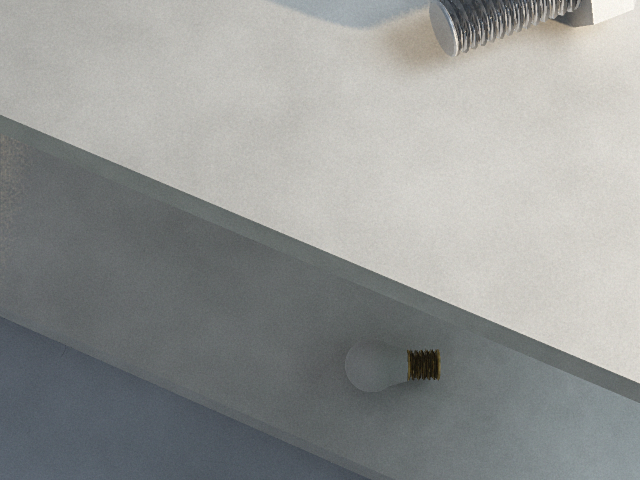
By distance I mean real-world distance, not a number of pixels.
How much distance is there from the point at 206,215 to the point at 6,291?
22.6 centimetres

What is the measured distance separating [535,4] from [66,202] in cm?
29.3

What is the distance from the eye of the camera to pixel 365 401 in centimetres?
71.7

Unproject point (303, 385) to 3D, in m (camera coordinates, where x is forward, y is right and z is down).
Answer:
(0.719, -0.007, 0.063)

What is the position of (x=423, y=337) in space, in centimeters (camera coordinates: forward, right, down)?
(72.9, 4.5, 4.3)

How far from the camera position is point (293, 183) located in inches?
20.76

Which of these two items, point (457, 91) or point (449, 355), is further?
point (449, 355)

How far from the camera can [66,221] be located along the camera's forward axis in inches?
29.45

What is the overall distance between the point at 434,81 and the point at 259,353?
21.7cm

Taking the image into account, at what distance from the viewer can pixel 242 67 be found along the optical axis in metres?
0.544

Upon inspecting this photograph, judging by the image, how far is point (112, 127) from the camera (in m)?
0.534

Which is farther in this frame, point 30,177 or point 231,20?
point 30,177

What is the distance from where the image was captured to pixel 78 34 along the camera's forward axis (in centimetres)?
54.8

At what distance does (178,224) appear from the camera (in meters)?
0.749

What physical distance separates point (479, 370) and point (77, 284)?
0.594 ft

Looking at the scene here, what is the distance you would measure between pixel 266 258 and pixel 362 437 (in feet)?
0.305

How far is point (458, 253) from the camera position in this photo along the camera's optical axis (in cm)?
51.9

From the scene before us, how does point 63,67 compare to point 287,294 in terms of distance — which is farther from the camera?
point 287,294

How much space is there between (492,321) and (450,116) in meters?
0.072

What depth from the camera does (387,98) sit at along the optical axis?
0.540 m

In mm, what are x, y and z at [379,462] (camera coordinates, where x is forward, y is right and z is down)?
(706, 25, 95)
